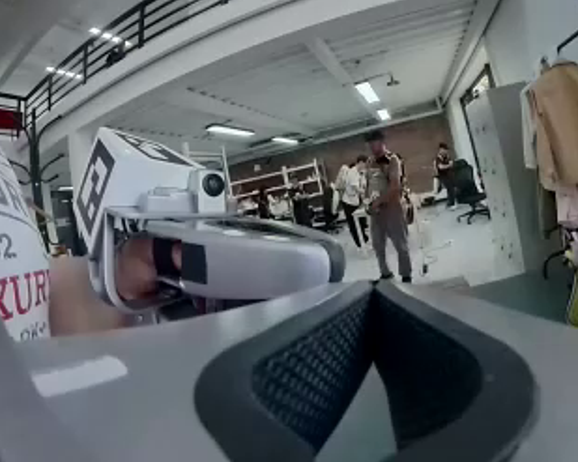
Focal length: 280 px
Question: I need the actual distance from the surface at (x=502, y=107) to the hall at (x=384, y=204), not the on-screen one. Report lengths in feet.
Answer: 5.3 feet.

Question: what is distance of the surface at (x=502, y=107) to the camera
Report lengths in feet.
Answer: 5.9 feet.

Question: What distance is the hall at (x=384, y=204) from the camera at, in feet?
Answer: 9.8 feet.

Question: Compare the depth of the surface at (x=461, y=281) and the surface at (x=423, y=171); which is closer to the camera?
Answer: The surface at (x=461, y=281).

